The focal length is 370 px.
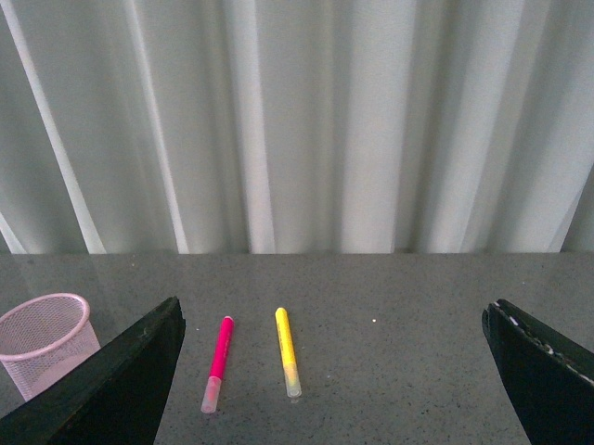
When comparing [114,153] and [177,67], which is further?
[114,153]

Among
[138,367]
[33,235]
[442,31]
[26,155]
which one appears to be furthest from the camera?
[33,235]

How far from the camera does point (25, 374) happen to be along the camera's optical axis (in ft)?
1.10

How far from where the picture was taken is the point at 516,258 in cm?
62.7

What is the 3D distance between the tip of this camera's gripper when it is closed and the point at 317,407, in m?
0.33

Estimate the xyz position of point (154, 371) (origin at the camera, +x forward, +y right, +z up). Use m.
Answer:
(0.084, -0.033, -0.033)

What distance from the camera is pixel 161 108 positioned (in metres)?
0.52

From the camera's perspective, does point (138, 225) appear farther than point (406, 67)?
Yes

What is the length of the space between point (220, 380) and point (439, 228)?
43.0cm

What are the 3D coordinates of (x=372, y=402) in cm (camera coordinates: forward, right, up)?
(39.0, 8.0, -18.7)

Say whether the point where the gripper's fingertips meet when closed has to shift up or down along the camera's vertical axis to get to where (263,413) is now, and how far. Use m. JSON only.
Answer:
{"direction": "down", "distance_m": 0.172}

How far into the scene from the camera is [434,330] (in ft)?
1.57

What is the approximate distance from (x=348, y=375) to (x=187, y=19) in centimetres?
50.0

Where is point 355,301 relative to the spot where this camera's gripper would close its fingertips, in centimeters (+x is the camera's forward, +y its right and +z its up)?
(43.5, 7.7, -8.6)

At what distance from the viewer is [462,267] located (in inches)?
23.83

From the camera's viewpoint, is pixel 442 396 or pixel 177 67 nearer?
pixel 442 396

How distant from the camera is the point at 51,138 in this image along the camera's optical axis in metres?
0.53

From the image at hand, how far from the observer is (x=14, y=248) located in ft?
2.18

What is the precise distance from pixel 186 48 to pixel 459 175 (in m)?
0.44

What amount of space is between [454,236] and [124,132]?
1.888 ft

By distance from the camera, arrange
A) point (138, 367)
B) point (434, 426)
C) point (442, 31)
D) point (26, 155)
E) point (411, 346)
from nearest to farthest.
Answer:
point (138, 367)
point (434, 426)
point (411, 346)
point (442, 31)
point (26, 155)

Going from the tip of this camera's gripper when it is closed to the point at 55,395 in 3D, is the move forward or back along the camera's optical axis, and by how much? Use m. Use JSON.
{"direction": "back", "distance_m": 0.036}

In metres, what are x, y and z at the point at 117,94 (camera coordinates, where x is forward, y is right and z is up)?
(0.569, -0.279, 0.206)

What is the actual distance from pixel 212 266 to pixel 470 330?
1.318 ft

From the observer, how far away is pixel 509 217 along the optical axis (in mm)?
646

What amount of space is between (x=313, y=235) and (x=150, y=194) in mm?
302

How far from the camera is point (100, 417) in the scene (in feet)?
0.22
